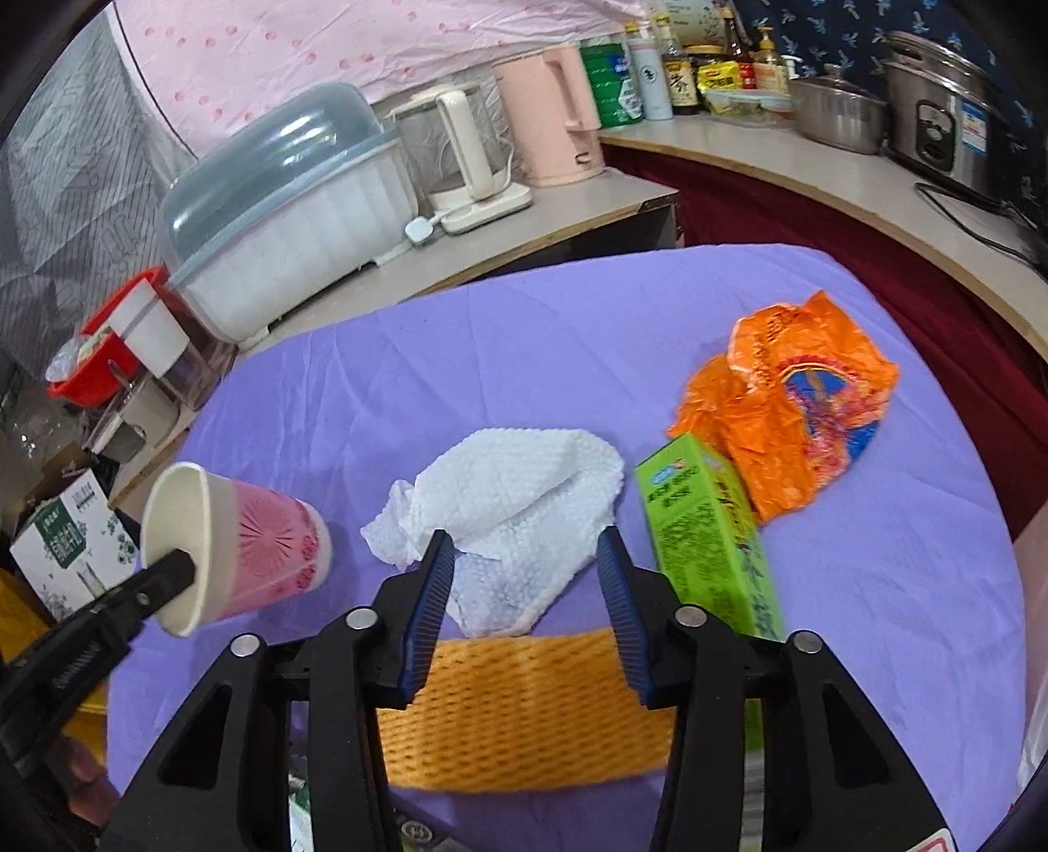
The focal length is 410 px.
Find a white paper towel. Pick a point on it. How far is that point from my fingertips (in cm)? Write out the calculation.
Where the fingertips would meet: at (530, 552), depth ≈ 12.9 cm
White paper towel: at (522, 501), depth ≈ 17.4 cm
Forward = object depth - fingertip depth = 17.4 - 12.9 = 4.5 cm
Right of the fingertips ≈ -0.3 cm
Down from the fingertips ≈ -1.0 cm
Distance = sqrt(forward^2 + right^2 + down^2) = sqrt(4.5^2 + (-0.3)^2 + (-1.0)^2) = 4.6 cm
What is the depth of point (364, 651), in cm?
6.8
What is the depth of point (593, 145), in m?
0.532
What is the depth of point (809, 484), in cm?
14.8
